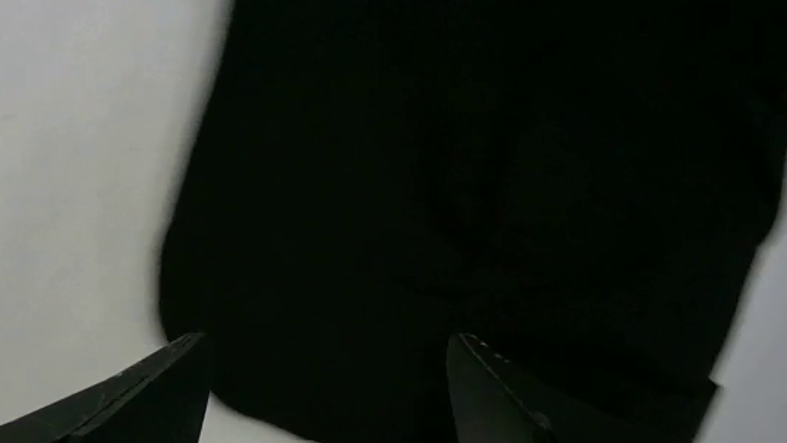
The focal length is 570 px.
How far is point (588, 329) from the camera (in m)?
0.29
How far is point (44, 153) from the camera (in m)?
0.33
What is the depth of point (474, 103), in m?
0.30
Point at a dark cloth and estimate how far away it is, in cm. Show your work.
Location: (490, 129)
Edges: (201, 123), (760, 242)
Apparent size = √((760 − 201)² + (242 − 123)²) = 572 px
True size ≈ 30.6 cm
Distance from the camera = focal length × true size / apparent size = 570 × 30.6 / 572 = 30.5 cm
